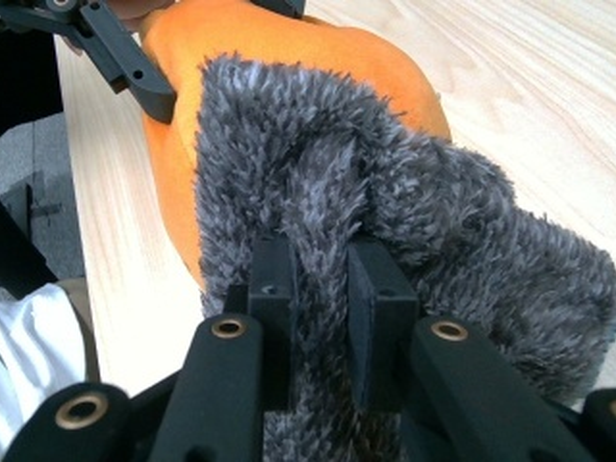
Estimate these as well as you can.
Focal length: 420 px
Q1. depth from camera for the grey fuzzy cloth located at x=443, y=220
[cm] Return JSON.
A1. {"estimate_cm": 9.1}

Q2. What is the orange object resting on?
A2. A light wooden table.

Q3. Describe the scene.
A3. A black gripper holds a fuzzy dark grey cloth against a rounded orange object on a light wooden table. Another black gripper reaches in at the top left, near a person's hand. Grey flooring and some white fabric are visible at the left.

Q4. i need the depth for the spot at pixel x=462, y=370
[cm] Return JSON.
A4. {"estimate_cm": 6.0}

Q5. For this image, determine the depth of the spot at pixel x=409, y=414. [cm] Return JSON.
A5. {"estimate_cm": 7.2}

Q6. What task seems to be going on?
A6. The gripper seems to be wiping or covering a soft-looking orange object with a fuzzy grey cloth.

